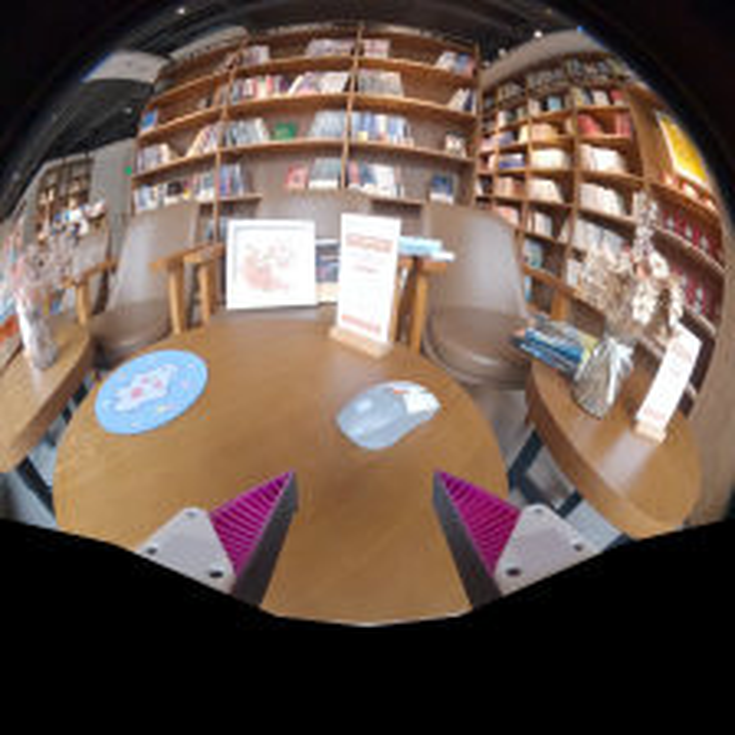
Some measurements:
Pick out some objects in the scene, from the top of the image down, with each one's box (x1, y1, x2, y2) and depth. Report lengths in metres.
- book: [272, 121, 295, 141]; 1.424 m
- book: [443, 131, 466, 158]; 1.436 m
- book: [285, 167, 308, 190]; 1.674 m
- book: [430, 174, 456, 203]; 1.667 m
- brown leather chair: [203, 190, 371, 322]; 0.938 m
- brown leather chair: [75, 200, 200, 371]; 0.760 m
- brown leather chair: [420, 203, 532, 390]; 1.012 m
- white sign with wooden base: [328, 213, 400, 358]; 0.401 m
- white framed picture: [226, 220, 318, 308]; 0.828 m
- blue round mouse pad: [95, 351, 207, 433]; 0.326 m
- gray computer mouse: [338, 381, 440, 450]; 0.301 m

